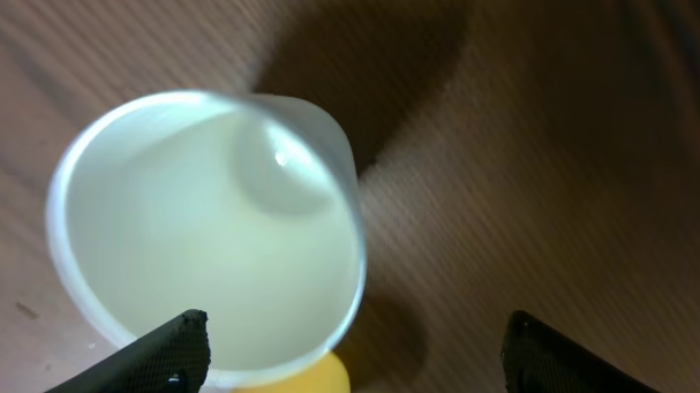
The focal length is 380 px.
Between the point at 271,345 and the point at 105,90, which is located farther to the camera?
the point at 105,90

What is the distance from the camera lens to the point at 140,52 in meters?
0.15

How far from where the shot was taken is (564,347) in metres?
0.07

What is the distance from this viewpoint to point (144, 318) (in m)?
0.10

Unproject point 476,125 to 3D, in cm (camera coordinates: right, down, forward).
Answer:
(5.2, -2.9, 15.3)

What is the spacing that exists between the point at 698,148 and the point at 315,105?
0.15m

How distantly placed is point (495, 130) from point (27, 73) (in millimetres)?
201

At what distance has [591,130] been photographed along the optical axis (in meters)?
0.15

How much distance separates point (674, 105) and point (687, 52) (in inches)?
0.75

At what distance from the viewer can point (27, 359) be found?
223mm

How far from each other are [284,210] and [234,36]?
0.07 metres

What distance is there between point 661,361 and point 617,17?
6.63 inches

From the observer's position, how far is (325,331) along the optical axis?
0.315 feet

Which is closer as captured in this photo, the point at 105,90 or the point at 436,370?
the point at 105,90

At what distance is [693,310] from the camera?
0.576 ft

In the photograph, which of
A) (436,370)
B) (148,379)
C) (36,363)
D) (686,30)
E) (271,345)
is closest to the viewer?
(148,379)

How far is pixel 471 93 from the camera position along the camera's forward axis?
149 mm

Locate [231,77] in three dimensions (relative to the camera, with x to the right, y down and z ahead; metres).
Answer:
(-0.049, -0.049, 0.155)

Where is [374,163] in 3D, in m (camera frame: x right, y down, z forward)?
(0.010, -0.014, 0.164)

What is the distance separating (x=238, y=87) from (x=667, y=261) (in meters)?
0.20

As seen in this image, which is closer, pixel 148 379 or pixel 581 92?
pixel 148 379

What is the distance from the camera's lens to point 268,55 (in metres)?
0.15

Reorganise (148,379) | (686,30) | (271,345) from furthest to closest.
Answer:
(686,30), (271,345), (148,379)
